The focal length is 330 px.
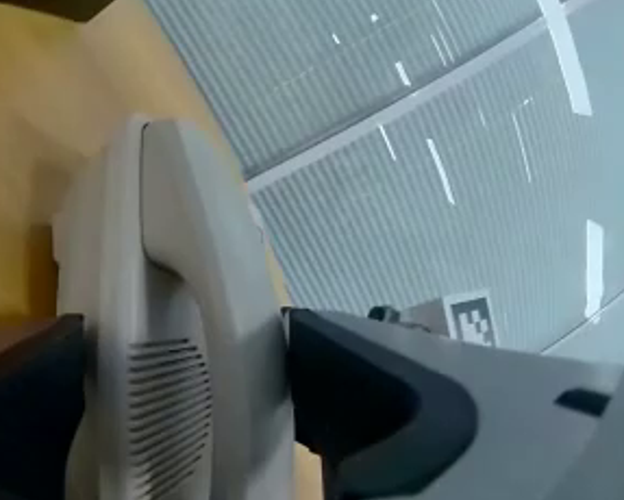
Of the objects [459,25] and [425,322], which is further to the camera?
[459,25]

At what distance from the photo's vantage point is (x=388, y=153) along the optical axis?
2.630 feet

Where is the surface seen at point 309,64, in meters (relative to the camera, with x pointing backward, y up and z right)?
(-0.671, 0.407, 0.016)

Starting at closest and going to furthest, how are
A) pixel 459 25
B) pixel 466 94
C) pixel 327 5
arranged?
pixel 327 5, pixel 459 25, pixel 466 94

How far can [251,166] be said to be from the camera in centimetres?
76.7

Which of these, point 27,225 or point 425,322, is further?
point 425,322

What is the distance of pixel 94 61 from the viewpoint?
205mm

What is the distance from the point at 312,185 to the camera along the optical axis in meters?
0.810

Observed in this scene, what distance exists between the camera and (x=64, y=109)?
0.150m

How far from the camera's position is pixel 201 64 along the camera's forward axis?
62.4 centimetres

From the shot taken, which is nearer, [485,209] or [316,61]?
[316,61]

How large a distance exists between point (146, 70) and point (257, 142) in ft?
1.361

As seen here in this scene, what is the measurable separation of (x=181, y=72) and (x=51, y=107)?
0.489m

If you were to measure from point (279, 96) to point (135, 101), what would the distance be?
48.5 cm

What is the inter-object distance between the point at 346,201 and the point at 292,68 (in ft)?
1.149

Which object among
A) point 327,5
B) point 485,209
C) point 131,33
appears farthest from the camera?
point 485,209

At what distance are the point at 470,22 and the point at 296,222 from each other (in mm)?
649

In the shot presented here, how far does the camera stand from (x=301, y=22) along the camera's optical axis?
0.620 metres

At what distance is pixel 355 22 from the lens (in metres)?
0.641

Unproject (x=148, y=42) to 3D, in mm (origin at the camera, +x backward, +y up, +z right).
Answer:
(-390, 317, -236)

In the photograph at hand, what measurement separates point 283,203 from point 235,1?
495 mm

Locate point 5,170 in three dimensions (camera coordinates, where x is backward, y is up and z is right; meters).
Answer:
(-0.098, 0.028, -0.130)

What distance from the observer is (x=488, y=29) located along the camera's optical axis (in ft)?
2.272
